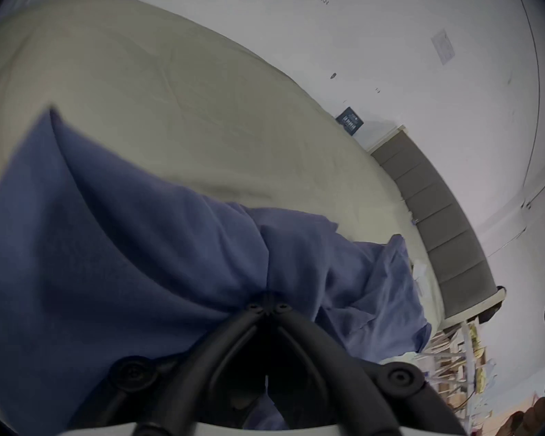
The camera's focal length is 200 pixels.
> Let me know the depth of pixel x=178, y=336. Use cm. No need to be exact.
9
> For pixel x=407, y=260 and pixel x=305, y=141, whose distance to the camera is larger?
pixel x=305, y=141
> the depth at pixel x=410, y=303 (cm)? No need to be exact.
18
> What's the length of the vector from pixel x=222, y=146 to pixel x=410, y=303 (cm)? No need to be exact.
27
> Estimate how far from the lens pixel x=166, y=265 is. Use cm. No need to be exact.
9
